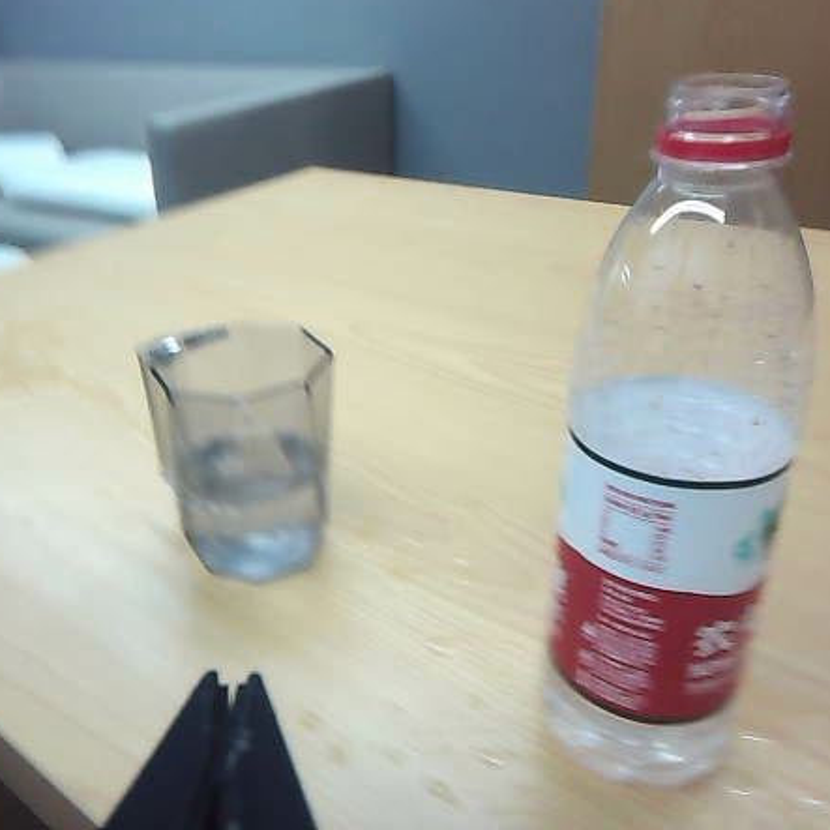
How long is the bottle physically? Reply in plain English.

I'd put the bottle at 22.3 cm.

From the camera, how far is the bottle? Reply in plain English.

Its depth is about 22.1 cm.

